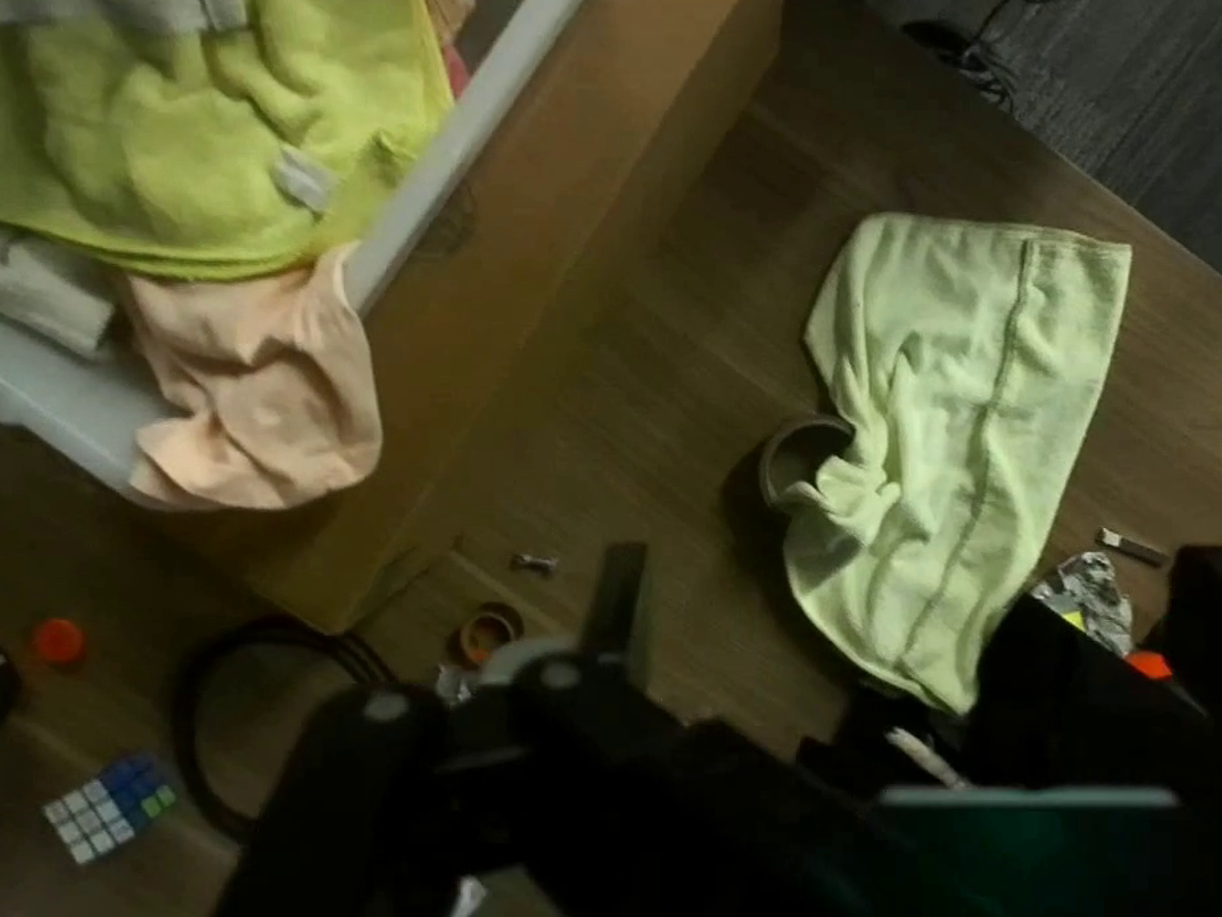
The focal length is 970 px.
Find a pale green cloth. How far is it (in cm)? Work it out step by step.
Pixel: (963, 427)
Edges: (844, 656), (1004, 223)
Size in pixels = sqrt((1004 - 844)^2 + (656 - 223)^2) = 462 px
Real size ≈ 36.6 cm
Distance = focal length * real size / size in pixels = 970 * 36.6 / 462 = 76.8 cm
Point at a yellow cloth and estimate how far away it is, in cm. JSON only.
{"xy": [183, 134], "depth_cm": 44.1}
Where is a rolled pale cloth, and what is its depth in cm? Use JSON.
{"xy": [37, 287], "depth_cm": 45.2}
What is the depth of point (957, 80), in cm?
75.1
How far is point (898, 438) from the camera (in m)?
0.771
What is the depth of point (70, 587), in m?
0.821
